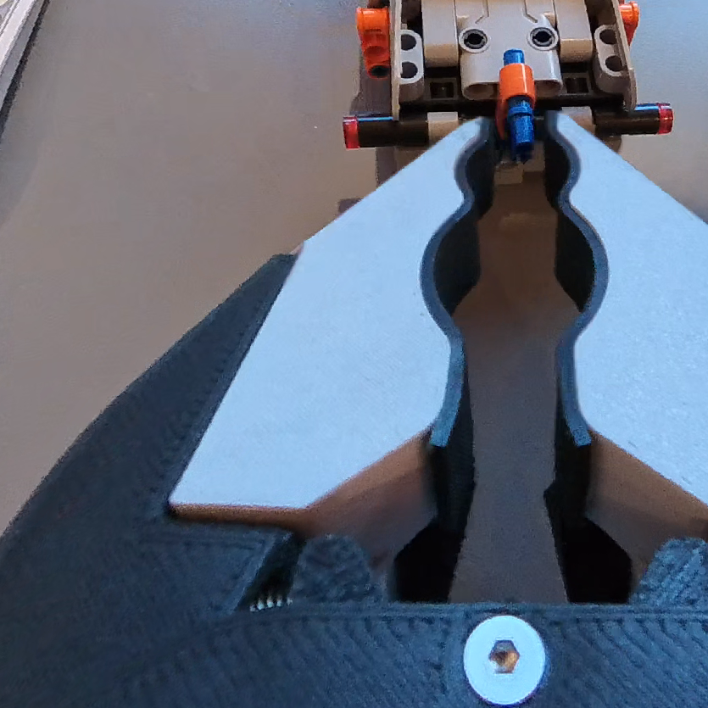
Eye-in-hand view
Is point column 436, row 331 farther from the camera than point column 109, row 345, or is it the other way around? Answer in a sentence.
=> Looking at point column 436, row 331 and point column 109, row 345, the one further back is point column 109, row 345.
Relative to the camera, is point column 86, row 241 farther off than point column 523, row 623? Yes or no?
=> Yes
Camera-wise, point column 521, row 254 or point column 599, row 135, which is closer? Answer in a sentence.
=> Between point column 521, row 254 and point column 599, row 135, the lens is nearest to point column 599, row 135.
dist point column 14, row 251 to point column 86, row 241? Answer in a sentence.
=> The actual distance between point column 14, row 251 and point column 86, row 241 is close to 16 millimeters.
I want to know how far point column 436, row 331 is from point column 523, row 623. Answer in a sentence.
=> A string stretched from point column 436, row 331 to point column 523, row 623 would measure 36 millimeters.
Camera distance of point column 14, row 251? Answer in a sentence.
=> In camera coordinates, point column 14, row 251 has a depth of 193 millimeters.
